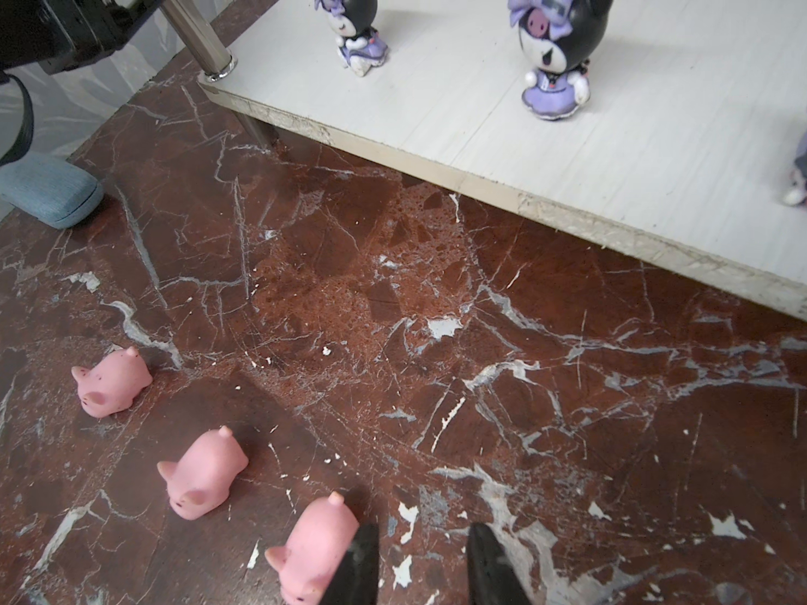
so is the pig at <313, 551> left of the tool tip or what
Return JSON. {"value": true}
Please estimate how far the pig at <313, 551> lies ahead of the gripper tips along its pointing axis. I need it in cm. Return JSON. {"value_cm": 4.7}
